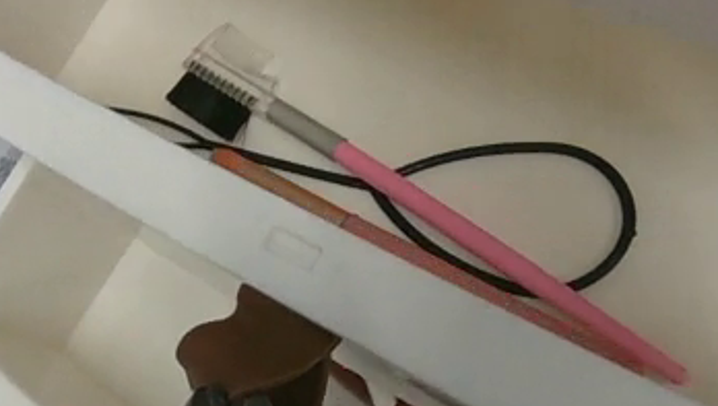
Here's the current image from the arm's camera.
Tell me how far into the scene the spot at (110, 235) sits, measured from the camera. 11.5 inches
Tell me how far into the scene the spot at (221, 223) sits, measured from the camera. 5.8 inches
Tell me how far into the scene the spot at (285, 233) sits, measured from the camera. 5.7 inches
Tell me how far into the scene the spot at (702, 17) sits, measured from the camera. 6.0 inches
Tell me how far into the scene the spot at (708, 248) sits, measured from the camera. 7.8 inches
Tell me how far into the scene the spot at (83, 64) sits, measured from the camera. 9.6 inches
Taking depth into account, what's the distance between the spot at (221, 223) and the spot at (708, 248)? 4.2 inches
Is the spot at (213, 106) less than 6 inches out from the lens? no
